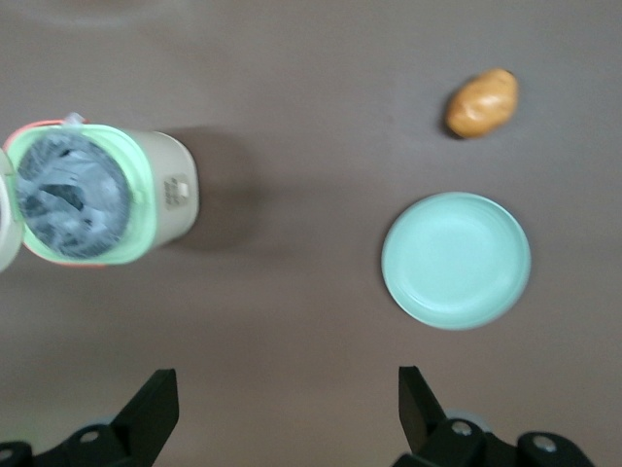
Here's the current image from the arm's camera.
(1) If a report wrongly lists one of the potato or the plate located at <458, 261> as the larger, which one does it list?
Solution: The potato.
(2) To centre the plate located at <458, 261> by trimming the frame, which side should I trim, left or right?
Solution: Left.
(3) If a pan meant to centre the potato went the wrong way, which edge of the view would the potato drift toward, right or left?
Solution: Right.
